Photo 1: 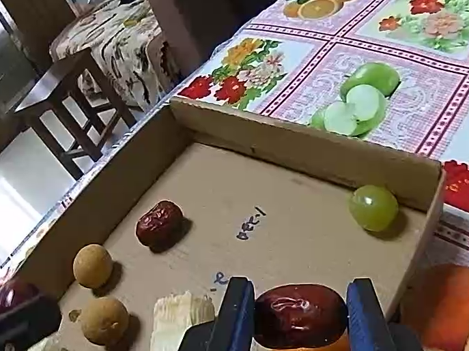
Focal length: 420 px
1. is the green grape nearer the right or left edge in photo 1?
right
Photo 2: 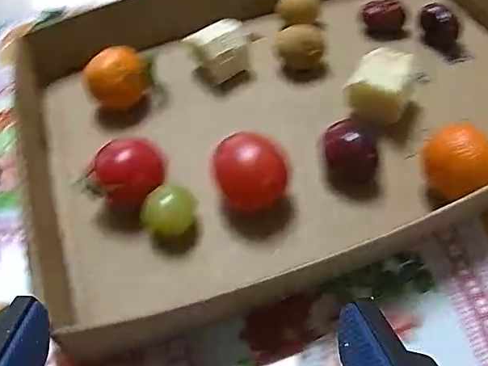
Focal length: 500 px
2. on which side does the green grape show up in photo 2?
left
